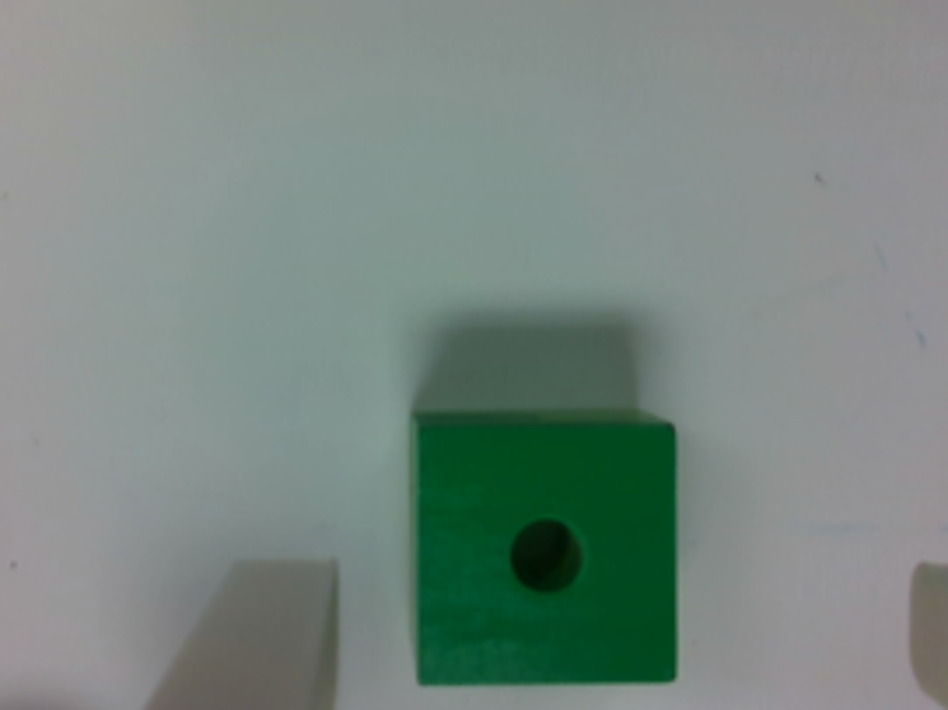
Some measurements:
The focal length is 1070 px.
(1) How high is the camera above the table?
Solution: It's 273 millimetres up.
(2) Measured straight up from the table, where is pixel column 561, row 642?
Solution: Its height is 29 millimetres.
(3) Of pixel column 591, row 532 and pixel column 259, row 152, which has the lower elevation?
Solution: Pixel column 259, row 152 is lower.
